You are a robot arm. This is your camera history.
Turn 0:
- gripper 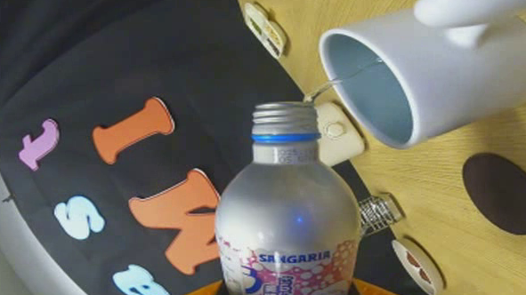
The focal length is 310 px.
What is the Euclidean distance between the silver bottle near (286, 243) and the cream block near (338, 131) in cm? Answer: 35.2 cm
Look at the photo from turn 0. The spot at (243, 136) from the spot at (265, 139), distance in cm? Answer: 67.2 cm
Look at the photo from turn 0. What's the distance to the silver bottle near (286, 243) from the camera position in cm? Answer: 9.7 cm
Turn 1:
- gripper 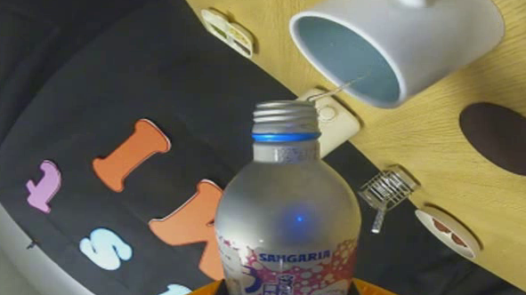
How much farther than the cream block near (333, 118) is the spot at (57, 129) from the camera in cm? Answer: 44.0 cm
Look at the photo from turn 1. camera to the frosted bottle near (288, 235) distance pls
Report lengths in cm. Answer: 9.8 cm
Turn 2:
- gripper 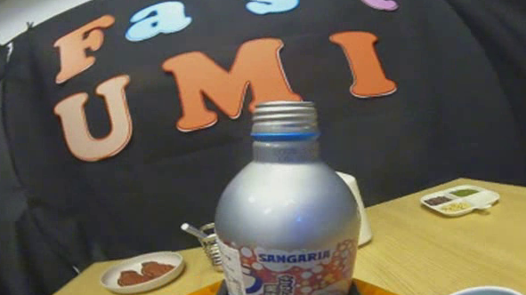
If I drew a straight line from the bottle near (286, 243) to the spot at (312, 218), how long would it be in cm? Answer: 1.3 cm
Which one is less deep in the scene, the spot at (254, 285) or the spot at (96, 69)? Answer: the spot at (254, 285)
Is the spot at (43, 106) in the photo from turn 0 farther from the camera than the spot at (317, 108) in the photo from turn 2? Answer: yep
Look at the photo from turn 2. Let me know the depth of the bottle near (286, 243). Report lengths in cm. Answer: 9.6 cm
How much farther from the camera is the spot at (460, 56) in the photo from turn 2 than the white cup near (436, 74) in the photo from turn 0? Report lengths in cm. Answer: 72.9 cm
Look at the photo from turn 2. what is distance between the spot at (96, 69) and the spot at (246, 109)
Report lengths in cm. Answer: 50.8 cm
